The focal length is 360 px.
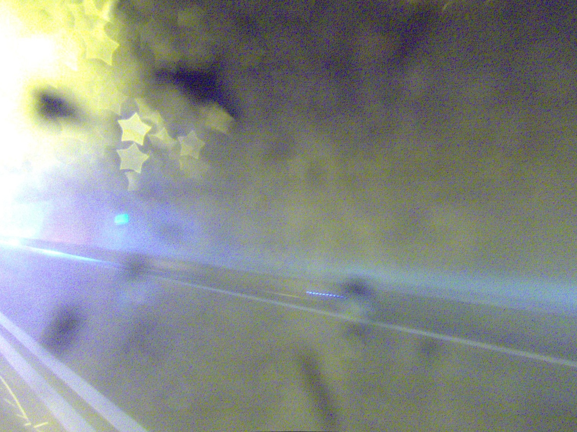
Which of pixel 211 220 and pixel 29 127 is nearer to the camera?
pixel 211 220

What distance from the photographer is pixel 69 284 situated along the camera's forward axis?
27.7 ft

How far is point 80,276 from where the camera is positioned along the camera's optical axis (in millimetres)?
9791

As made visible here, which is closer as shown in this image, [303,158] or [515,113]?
[515,113]

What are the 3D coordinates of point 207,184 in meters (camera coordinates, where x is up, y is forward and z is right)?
(0.91, 10.68, -2.37)

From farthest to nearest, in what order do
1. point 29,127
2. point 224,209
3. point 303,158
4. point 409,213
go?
point 29,127 > point 224,209 > point 303,158 > point 409,213

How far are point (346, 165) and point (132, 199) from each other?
10.1 meters

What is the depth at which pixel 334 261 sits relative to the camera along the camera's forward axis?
7.49 meters

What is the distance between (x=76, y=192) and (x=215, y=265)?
1249cm

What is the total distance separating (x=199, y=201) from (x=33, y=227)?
2017 cm

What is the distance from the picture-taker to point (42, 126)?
546 inches

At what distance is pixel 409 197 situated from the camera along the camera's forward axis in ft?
21.3

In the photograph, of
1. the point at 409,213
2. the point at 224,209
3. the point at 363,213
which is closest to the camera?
the point at 409,213

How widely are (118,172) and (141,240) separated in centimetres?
319

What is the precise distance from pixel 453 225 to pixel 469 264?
0.66 meters

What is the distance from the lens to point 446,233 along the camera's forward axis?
5998mm

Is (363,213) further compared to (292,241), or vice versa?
(292,241)

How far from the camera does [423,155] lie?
6263 millimetres

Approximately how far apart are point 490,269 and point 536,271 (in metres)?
0.59

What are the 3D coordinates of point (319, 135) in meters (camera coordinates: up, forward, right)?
(1.68, 7.69, 0.67)

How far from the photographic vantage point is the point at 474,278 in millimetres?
5621

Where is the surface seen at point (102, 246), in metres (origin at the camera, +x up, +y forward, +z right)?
(-1.33, 16.18, -8.25)

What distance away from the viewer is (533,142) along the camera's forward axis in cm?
516
